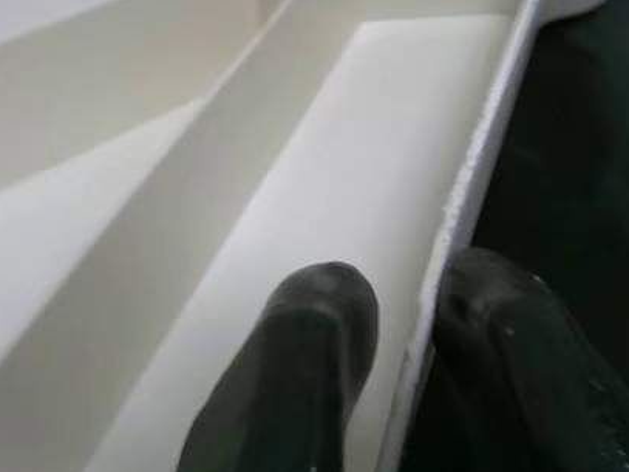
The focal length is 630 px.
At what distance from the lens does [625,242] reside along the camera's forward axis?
15.5cm

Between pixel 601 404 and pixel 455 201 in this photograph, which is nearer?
pixel 601 404

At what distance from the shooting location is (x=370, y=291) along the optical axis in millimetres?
91

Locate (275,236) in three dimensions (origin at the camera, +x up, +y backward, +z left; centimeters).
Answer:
(0.0, -15.7, 0.9)

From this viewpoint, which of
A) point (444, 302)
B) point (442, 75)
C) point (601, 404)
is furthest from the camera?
point (442, 75)

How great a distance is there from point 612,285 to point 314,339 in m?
0.104

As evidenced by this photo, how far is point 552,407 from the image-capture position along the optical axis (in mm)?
61

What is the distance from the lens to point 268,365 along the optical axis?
0.067m

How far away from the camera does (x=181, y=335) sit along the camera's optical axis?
0.141 meters

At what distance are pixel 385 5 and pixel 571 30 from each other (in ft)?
0.215

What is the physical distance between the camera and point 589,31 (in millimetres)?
213

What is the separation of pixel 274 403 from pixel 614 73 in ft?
0.600

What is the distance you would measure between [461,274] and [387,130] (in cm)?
9.8

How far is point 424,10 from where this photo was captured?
0.207 m

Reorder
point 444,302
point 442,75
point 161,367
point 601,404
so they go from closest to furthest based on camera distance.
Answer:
point 601,404, point 444,302, point 161,367, point 442,75

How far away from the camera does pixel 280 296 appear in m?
0.086

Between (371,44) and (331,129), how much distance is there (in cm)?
4.1

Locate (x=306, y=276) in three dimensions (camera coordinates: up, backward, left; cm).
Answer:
(-0.6, -9.2, 0.1)

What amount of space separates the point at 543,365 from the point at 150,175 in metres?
0.091

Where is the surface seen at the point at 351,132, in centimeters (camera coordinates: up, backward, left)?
(2.9, -18.0, -1.1)

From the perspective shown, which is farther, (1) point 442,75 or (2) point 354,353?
(1) point 442,75

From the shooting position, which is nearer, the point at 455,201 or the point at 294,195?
the point at 455,201

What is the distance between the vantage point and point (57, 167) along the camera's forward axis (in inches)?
7.14
